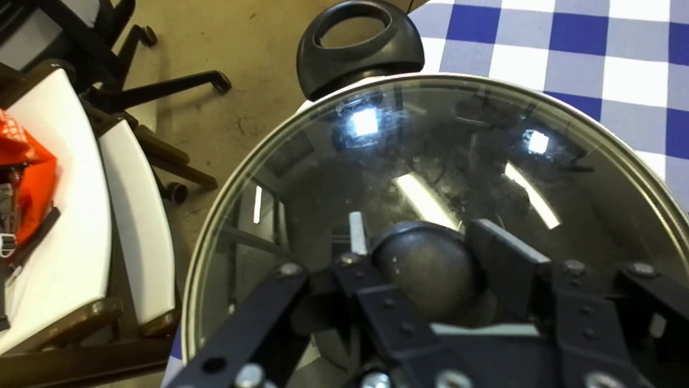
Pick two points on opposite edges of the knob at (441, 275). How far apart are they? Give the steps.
Actual span ≈ 4.2 cm
Opposite edges: (393, 226), (472, 306)
Apparent span = √((472 − 393)² + (306 − 226)²) = 112 px
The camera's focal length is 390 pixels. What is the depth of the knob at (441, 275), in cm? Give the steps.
Distance from the camera = focal length × actual span ÷ apparent span = 390 × 4.2 ÷ 112 = 14.6 cm
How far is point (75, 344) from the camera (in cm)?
50.7
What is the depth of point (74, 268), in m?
0.522
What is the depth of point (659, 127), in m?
0.301
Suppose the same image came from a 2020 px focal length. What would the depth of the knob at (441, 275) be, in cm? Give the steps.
Distance from the camera = focal length × actual span ÷ apparent span = 2020 × 4.2 ÷ 112 = 75.8 cm
